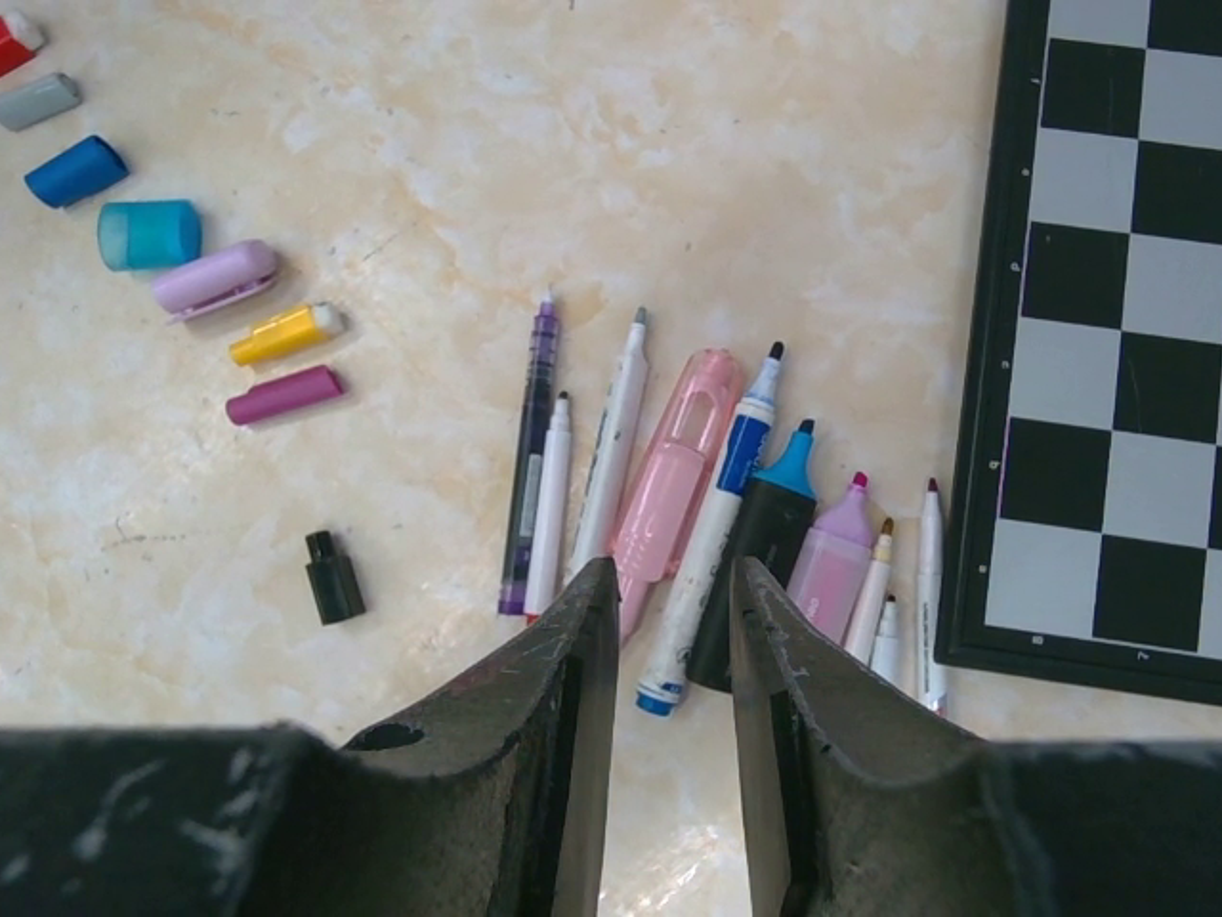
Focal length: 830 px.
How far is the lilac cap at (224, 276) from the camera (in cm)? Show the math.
Physical size: about 4.5 cm
Edges: (159, 303), (276, 256)
Size in the image = sqrt((276 - 159)^2 + (303 - 256)^2) = 126 px
Depth = focal length * physical size / size in the image = 830 * 4.5 / 126 = 29.6 cm
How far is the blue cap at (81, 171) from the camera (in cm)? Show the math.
Physical size: about 3.4 cm
Edges: (39, 198), (115, 151)
Size in the image = sqrt((115 - 39)^2 + (198 - 151)^2) = 89 px
Depth = focal length * physical size / size in the image = 830 * 3.4 / 89 = 31.7 cm
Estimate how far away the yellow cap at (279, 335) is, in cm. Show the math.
Physical size: about 4.3 cm
Edges: (230, 353), (338, 314)
Size in the image = sqrt((338 - 230)^2 + (353 - 314)^2) = 115 px
Depth = focal length * physical size / size in the image = 830 * 4.3 / 115 = 31.0 cm
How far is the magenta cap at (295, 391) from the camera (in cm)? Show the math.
Physical size: about 4.3 cm
Edges: (228, 412), (337, 378)
Size in the image = sqrt((337 - 228)^2 + (412 - 378)^2) = 114 px
Depth = focal length * physical size / size in the image = 830 * 4.3 / 114 = 31.3 cm
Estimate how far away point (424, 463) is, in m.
0.310
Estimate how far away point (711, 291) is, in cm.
31.4
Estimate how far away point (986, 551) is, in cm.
28.0
